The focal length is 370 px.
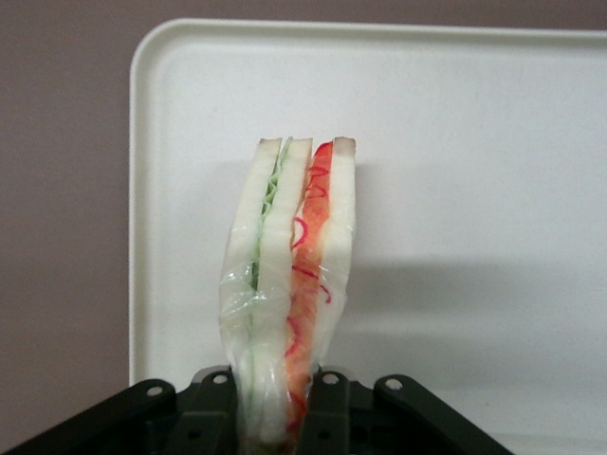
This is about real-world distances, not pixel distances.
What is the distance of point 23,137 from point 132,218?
0.296ft

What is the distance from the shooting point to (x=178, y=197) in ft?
0.751

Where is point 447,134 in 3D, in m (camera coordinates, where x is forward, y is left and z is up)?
(0.220, -0.085, 0.059)

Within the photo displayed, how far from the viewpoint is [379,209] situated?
0.739 feet

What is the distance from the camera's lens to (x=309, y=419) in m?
0.091

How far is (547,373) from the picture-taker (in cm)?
23.1

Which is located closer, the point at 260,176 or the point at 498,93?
the point at 260,176

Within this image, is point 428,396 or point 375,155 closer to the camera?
point 428,396

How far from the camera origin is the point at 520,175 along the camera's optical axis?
221mm

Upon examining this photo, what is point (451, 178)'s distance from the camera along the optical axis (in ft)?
0.729

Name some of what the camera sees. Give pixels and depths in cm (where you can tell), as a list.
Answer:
- sandwich (289, 284): 13.1 cm
- brown table (57, 237): 23.7 cm
- tray (493, 142)

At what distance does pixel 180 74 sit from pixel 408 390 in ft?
0.694

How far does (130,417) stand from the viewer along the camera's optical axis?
0.101 meters

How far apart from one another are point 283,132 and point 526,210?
0.511ft

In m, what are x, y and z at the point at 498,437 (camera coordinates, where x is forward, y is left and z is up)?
(0.236, -0.124, -0.132)

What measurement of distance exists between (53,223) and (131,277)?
0.066 metres

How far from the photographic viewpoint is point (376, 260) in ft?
0.748
